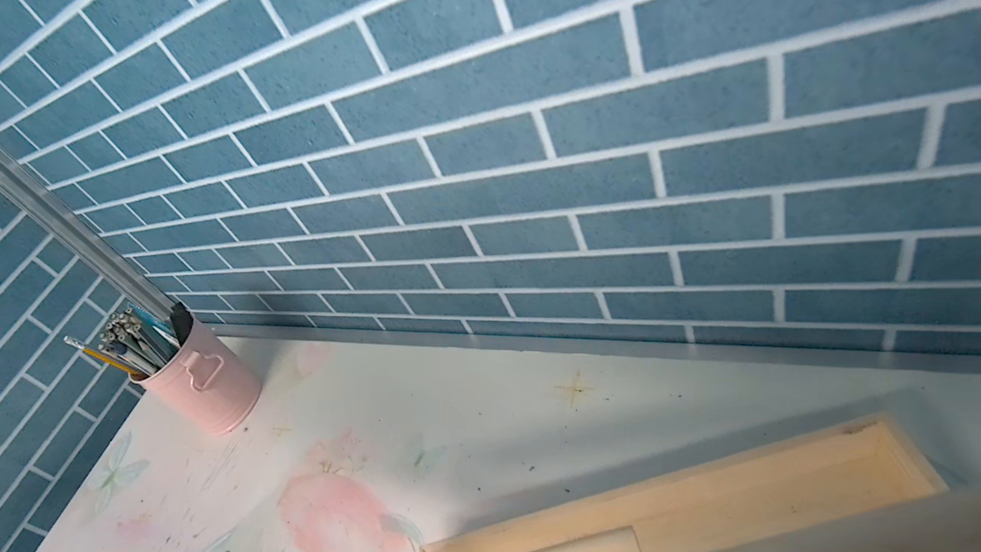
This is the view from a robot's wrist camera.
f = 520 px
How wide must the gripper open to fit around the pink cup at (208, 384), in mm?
Close to 112 millimetres.
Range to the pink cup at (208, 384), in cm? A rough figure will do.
Around 60 centimetres.
